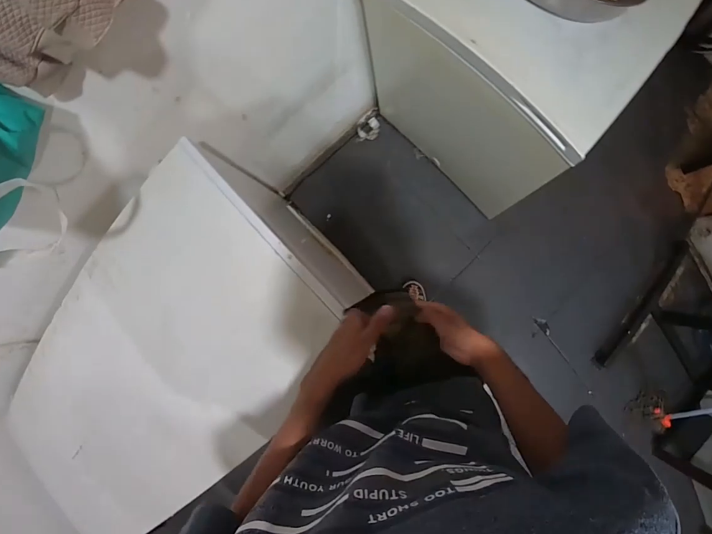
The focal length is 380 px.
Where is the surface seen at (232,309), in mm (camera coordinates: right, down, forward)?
(-224, 77, 670)

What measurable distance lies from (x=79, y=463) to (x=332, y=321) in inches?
31.90

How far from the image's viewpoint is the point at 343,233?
150.5 centimetres

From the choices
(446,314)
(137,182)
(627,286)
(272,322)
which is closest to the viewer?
(446,314)

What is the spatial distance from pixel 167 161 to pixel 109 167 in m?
0.132

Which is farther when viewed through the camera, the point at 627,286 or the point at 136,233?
the point at 627,286

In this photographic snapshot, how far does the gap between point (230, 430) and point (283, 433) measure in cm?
30.2

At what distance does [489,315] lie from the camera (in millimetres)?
1403

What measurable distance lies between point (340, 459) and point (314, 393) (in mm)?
91

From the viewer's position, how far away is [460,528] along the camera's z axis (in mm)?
209

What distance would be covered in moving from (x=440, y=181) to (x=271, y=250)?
95.5cm

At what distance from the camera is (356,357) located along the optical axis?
485 mm

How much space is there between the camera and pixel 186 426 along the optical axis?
685mm

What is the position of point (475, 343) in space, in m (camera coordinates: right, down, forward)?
(0.173, 0.111, 0.530)

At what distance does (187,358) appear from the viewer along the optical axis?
2.251 feet

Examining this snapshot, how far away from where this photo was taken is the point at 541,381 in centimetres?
135.5

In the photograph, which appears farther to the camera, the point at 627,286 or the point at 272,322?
the point at 627,286

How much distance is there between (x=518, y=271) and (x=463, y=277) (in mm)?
222

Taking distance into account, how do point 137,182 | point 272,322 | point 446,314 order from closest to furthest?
1. point 446,314
2. point 272,322
3. point 137,182

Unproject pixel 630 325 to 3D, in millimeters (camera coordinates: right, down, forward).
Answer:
(1152, 243, 1289)

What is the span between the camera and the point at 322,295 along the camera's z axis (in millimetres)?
648

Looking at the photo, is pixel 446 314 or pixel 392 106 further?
pixel 392 106

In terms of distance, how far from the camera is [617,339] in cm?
129.6
